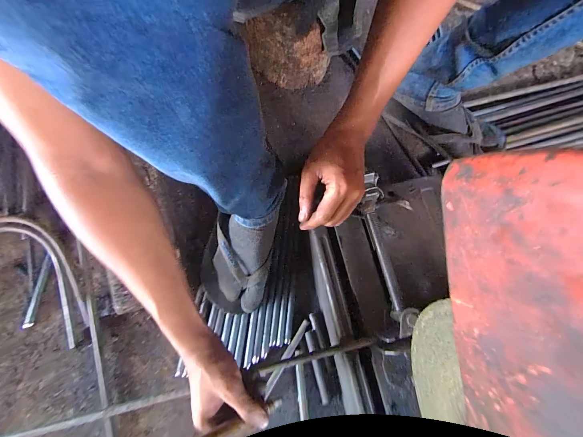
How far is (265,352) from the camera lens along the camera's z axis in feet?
1.467

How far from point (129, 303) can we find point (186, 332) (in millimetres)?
185

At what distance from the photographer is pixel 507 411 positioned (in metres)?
0.106

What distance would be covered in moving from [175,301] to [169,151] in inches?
7.59

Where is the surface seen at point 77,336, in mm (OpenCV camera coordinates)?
(-362, 200, 457)

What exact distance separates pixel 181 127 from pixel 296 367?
417 mm

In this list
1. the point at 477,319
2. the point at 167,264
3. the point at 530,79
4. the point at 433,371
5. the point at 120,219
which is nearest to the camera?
the point at 477,319

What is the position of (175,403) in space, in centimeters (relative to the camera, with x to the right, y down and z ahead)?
(-18.5, 29.4, 42.9)

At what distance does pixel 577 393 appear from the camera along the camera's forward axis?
80 mm

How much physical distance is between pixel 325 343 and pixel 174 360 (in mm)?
256

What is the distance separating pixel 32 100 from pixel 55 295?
40.8 centimetres

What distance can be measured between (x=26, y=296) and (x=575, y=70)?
127.8 centimetres

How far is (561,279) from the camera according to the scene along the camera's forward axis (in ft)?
0.264

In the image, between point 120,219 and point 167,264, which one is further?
point 167,264

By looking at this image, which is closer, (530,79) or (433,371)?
(433,371)

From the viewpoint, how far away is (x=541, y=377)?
9.0 cm

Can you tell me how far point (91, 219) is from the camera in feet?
0.879

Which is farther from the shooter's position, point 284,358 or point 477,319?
point 284,358

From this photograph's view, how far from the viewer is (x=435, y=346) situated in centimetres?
20.1

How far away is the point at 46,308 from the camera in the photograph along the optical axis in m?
0.475

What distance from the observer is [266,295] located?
1.556 ft

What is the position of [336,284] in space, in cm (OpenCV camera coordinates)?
(7.0, 10.3, 42.4)

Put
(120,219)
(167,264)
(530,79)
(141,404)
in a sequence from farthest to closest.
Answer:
(530,79) > (141,404) > (167,264) > (120,219)
